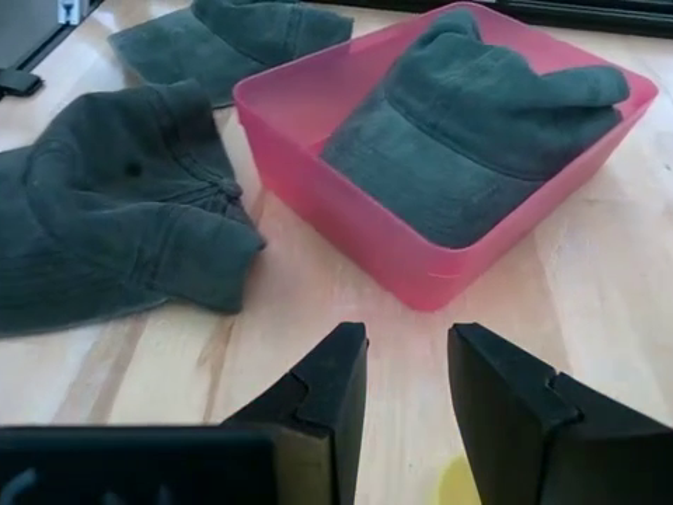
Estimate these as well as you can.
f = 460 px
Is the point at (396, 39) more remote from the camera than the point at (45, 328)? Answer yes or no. yes
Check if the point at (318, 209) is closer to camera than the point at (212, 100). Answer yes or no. yes
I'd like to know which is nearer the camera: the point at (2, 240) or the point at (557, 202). the point at (2, 240)
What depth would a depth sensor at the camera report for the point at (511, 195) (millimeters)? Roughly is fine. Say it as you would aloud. two hundred seventy millimetres
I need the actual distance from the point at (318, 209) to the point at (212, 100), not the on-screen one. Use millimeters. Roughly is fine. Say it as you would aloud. one hundred sixty-nine millimetres
